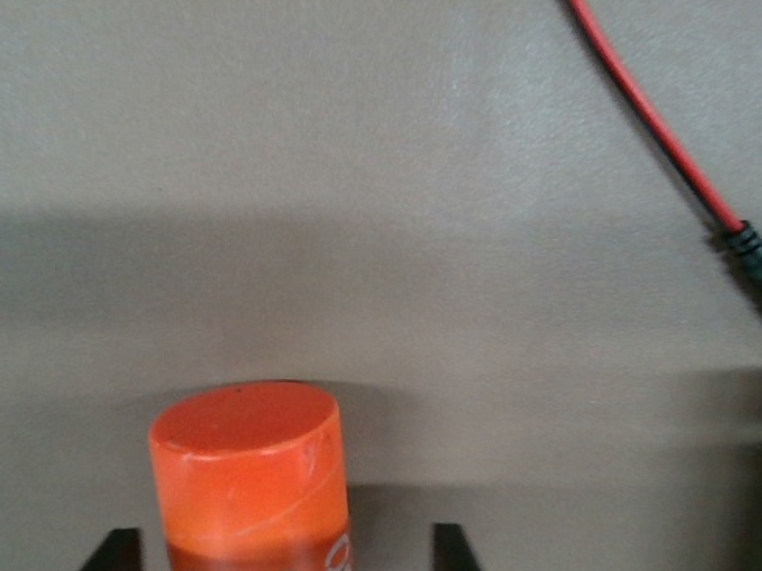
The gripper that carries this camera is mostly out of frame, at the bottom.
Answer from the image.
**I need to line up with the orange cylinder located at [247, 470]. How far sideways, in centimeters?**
left: 0.6 centimetres

